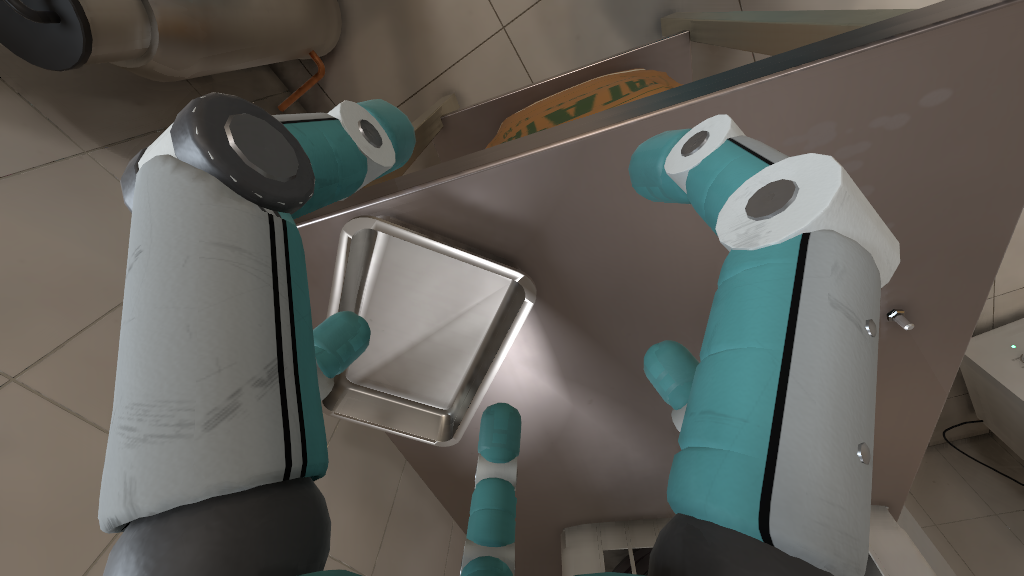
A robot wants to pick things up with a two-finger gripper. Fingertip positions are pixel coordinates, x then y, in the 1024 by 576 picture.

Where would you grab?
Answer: [[874, 325], [919, 306]]

